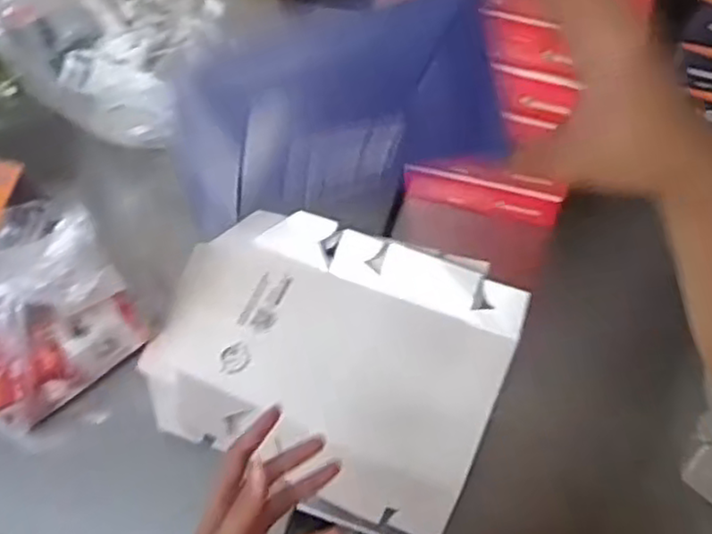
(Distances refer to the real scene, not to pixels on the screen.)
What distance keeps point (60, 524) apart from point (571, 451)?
24.78 inches

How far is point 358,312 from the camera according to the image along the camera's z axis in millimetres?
792

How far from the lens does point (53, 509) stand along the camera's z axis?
0.88m

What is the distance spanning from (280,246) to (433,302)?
0.20 m

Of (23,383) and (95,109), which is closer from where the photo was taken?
(23,383)

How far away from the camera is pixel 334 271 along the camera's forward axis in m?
0.82

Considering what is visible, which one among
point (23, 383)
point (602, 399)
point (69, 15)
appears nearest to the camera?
point (23, 383)

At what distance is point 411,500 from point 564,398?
21.6cm

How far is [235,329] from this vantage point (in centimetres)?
79.2

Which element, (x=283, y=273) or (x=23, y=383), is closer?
(x=23, y=383)

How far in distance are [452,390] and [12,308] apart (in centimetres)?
44.7

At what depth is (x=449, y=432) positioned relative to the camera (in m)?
0.71

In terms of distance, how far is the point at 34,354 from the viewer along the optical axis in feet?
2.29

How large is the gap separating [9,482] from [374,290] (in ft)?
1.65

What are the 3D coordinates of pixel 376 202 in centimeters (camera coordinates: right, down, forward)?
(2.5, -7.8, 84.2)

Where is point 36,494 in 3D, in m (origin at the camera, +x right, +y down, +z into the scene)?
(-0.397, 0.282, 0.866)

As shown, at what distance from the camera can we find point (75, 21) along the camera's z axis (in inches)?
36.80

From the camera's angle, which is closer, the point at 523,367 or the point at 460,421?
the point at 460,421

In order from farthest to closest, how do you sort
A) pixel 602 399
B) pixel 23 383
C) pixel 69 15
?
pixel 69 15
pixel 602 399
pixel 23 383

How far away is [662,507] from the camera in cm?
74.0

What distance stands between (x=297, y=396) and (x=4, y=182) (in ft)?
1.35

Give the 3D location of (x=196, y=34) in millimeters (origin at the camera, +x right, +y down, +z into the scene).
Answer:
(-203, -296, 870)

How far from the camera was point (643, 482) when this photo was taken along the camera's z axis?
748 millimetres
